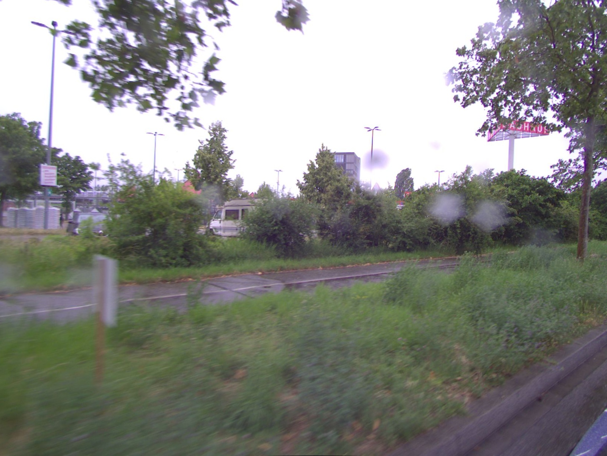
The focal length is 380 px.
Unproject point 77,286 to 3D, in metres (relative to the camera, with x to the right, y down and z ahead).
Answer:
(-4.71, 1.17, 8.02)

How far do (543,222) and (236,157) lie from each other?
19450 mm

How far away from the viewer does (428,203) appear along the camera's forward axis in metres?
18.5

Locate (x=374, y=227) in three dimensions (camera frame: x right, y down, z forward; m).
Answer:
(3.15, -0.03, 16.52)

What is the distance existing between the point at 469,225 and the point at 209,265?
12.8 m

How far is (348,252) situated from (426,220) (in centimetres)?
637

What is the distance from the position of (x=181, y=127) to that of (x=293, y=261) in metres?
7.56

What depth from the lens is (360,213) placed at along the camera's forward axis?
15.3 m

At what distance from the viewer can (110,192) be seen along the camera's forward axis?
1089 centimetres

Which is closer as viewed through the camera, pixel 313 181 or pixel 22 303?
pixel 22 303

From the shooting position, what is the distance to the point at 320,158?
2382 centimetres

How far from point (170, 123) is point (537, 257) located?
11.1m

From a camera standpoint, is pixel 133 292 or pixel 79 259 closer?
pixel 133 292

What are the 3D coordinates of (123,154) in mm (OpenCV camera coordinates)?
(-5136, -2018, 10897)

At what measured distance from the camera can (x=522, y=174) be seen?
25447 mm

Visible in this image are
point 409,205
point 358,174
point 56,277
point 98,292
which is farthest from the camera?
point 409,205

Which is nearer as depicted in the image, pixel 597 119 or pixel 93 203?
pixel 93 203

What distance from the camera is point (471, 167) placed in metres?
17.8

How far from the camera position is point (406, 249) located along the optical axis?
17.0m

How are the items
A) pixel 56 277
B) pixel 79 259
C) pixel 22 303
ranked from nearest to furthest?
1. pixel 22 303
2. pixel 56 277
3. pixel 79 259

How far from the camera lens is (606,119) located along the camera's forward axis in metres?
13.2

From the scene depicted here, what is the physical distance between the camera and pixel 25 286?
753 centimetres

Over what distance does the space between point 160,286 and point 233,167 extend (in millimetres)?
11484
